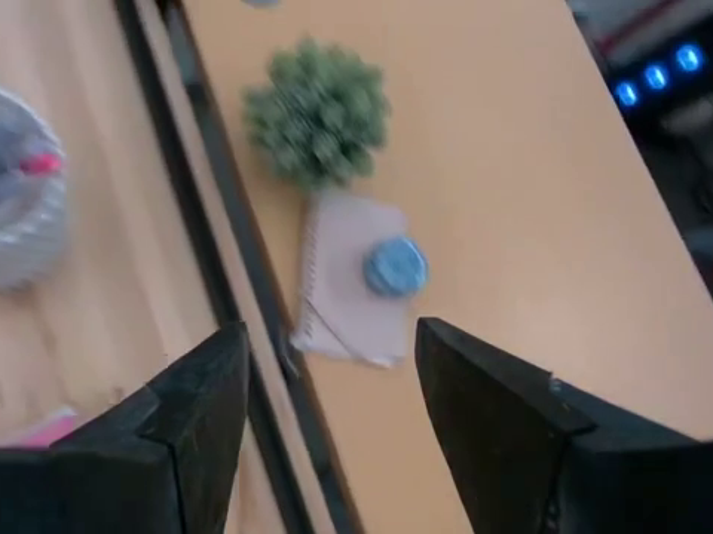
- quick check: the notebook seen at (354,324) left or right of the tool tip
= right
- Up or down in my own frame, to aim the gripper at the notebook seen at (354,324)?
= down
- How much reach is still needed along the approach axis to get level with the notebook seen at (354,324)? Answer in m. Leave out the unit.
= 0.356
